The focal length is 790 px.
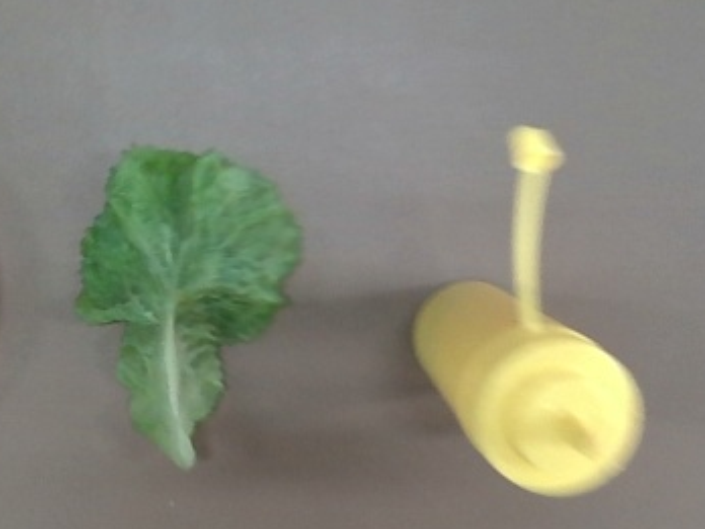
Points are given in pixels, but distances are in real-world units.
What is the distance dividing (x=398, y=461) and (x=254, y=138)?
0.21 meters

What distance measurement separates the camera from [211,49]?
0.43 metres

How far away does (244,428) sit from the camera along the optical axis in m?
0.46

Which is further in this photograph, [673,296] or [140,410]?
[673,296]

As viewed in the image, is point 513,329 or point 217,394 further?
point 217,394

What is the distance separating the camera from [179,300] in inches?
16.99

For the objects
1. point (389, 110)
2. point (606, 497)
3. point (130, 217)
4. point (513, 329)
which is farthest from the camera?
point (606, 497)

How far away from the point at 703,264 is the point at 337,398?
0.23 meters

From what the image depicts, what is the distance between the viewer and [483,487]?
474mm

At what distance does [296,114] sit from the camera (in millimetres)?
441

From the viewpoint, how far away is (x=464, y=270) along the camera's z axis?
45.8cm

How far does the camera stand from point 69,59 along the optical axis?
0.43m

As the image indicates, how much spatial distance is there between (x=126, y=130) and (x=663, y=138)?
298 millimetres

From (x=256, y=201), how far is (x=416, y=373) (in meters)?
0.14

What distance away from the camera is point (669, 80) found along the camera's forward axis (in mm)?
453

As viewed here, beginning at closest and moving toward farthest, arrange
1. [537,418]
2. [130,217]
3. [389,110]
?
1. [537,418]
2. [130,217]
3. [389,110]

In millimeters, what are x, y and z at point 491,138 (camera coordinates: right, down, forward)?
(76, -68, 450)

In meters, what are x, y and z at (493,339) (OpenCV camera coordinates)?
(0.058, 0.031, 0.326)

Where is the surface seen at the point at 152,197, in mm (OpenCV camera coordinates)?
(-109, -36, 428)

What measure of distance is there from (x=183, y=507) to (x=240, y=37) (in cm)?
27.5

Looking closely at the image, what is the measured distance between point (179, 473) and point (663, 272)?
0.31 m

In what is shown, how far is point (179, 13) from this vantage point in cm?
43.0

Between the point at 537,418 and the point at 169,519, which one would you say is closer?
the point at 537,418
